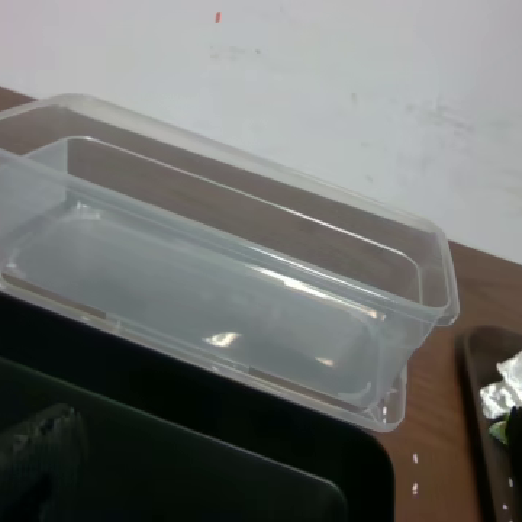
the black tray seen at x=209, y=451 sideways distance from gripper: 4.8 cm left.
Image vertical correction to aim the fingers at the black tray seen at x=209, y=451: Down.
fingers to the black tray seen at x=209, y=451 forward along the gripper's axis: 12.3 cm.
